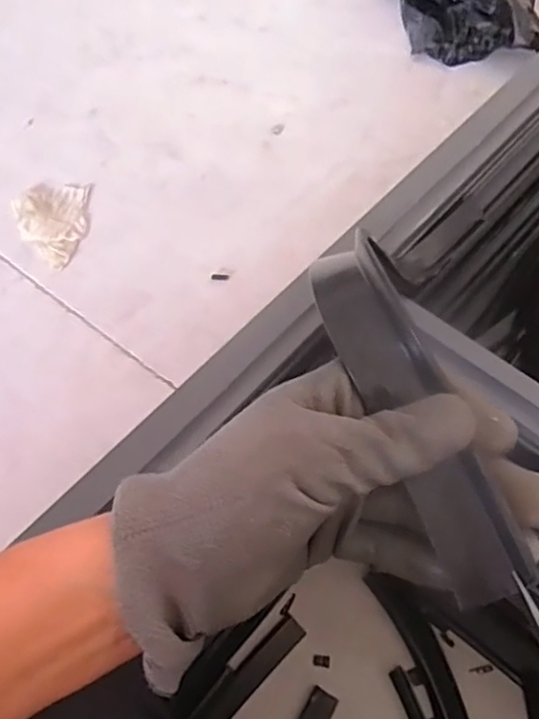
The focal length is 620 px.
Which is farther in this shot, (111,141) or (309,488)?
(111,141)

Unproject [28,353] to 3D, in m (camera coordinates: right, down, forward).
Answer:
(-0.338, -0.005, 0.896)

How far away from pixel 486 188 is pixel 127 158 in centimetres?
68.3

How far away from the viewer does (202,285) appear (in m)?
0.97

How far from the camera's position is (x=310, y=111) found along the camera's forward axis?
1.18 meters

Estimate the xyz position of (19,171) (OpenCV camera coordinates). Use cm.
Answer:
(-40.9, -30.6, 106.7)

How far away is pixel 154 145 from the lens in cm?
112.0

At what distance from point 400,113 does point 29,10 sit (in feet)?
2.51

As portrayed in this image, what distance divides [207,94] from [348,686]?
3.320 ft

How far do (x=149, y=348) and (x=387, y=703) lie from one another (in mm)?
560

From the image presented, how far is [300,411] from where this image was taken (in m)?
0.21

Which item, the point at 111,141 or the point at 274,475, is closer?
the point at 274,475

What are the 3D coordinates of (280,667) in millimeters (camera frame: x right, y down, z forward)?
(13, 343, 671)

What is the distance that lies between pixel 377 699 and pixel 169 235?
73.4cm

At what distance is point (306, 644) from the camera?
0.69 metres

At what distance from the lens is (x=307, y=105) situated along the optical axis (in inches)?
46.50

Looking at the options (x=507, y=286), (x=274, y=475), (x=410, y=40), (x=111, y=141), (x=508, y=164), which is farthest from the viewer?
(x=410, y=40)

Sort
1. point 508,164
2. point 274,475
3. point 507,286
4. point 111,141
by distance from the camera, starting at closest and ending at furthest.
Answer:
point 274,475, point 508,164, point 507,286, point 111,141

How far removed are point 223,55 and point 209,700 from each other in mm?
1102

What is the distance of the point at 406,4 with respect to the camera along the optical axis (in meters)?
1.31

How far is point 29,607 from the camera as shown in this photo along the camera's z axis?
206 mm

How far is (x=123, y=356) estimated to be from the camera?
903 mm

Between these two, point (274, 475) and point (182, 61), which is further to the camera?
point (182, 61)
